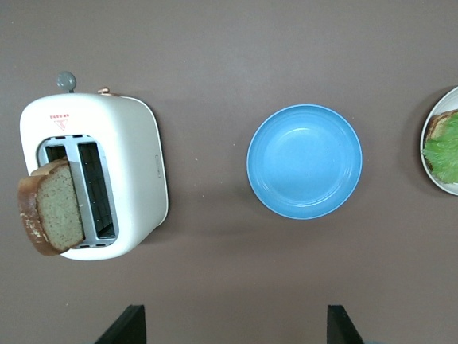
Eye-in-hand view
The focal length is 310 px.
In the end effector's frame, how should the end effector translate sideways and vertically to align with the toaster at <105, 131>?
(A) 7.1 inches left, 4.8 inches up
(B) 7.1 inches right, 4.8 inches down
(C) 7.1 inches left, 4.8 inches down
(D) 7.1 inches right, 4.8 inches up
A

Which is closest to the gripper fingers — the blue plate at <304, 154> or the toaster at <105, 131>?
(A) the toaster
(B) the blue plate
A

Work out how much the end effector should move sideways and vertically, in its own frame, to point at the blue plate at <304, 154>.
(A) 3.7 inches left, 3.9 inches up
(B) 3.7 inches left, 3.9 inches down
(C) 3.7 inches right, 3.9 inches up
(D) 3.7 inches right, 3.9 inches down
C

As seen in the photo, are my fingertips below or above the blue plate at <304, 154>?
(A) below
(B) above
A

